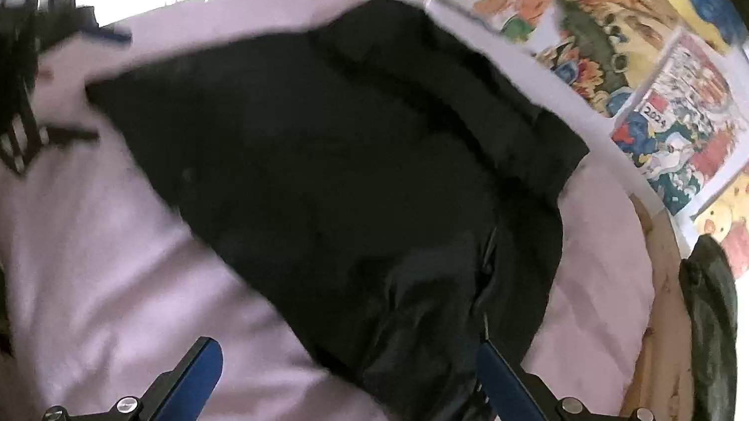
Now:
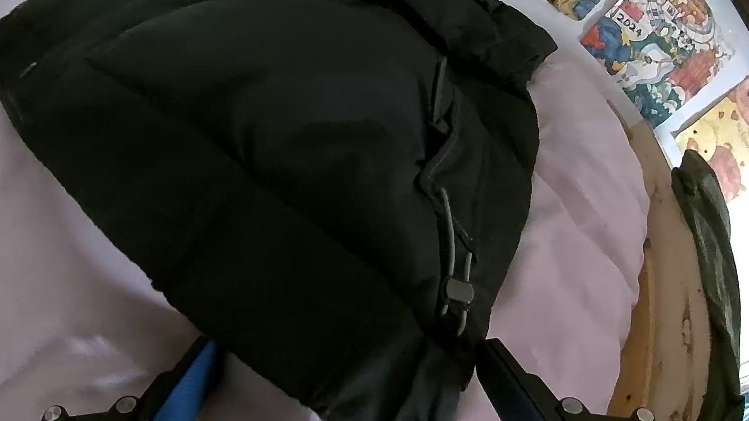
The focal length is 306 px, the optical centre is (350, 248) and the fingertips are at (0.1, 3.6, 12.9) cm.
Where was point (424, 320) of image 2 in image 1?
[468, 393]
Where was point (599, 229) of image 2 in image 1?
[600, 328]
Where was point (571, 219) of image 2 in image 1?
[575, 323]
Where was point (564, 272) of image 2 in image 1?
[563, 367]
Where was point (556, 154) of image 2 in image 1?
[574, 264]
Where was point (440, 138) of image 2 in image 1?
[486, 278]
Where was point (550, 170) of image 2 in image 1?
[566, 278]
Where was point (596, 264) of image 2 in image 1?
[591, 358]
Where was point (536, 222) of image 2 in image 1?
[547, 326]
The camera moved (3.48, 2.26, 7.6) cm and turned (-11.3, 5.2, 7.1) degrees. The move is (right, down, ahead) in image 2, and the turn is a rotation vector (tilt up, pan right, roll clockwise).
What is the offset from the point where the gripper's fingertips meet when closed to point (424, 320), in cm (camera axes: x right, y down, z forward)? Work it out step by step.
Same point in image 1: (468, 393)
Lens distortion: too large to triangulate
Depth ≈ 10.7 cm
Right of the camera = (x - centre x) × depth / focal length = (424 - 350) × 10.7 / 306 = 2.6 cm
Down from the camera = (y - centre y) × depth / focal length = (320 - 248) × 10.7 / 306 = 2.5 cm
Offset = (right, down, depth) - fingertips = (2.6, 2.5, 10.7) - (0.1, 3.6, 12.9) = (2.5, -1.1, -2.2) cm
Would closing now pinch that exact spot? maybe
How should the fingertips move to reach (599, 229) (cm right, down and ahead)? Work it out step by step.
Same point in image 1: (600, 328)
Lens distortion: too large to triangulate
Depth ≈ 22.5 cm
Right of the camera ≈ 24.4 cm
Down from the camera ≈ -1.9 cm
Offset = (right, down, depth) - fingertips = (24.4, -1.9, 22.5) - (0.1, 3.6, 12.9) = (24.3, -5.5, 9.6) cm
Would closing now pinch that exact spot? no
